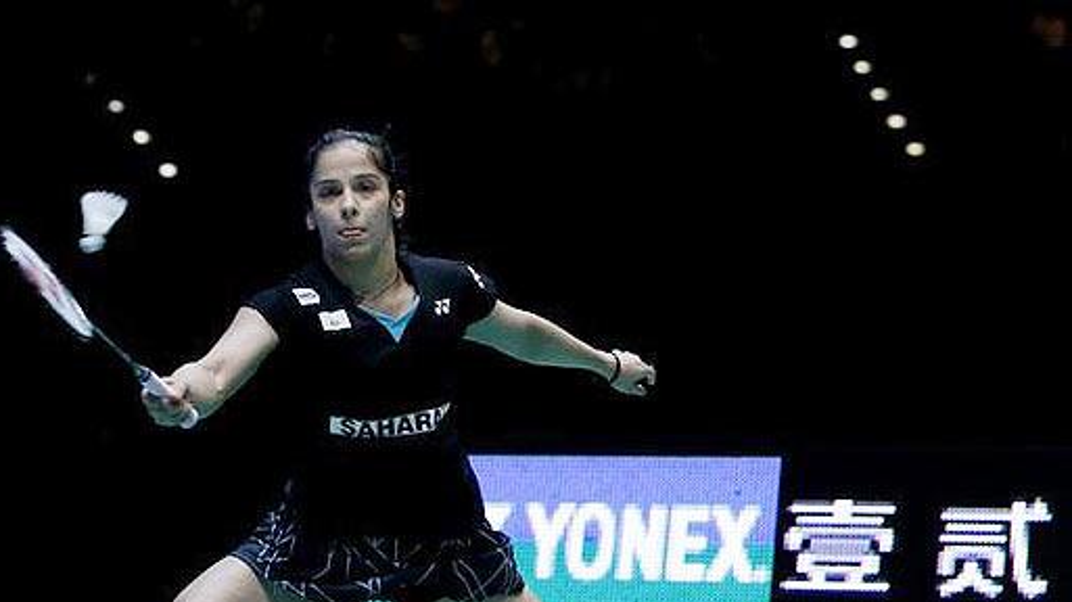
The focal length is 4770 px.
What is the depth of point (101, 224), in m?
9.258
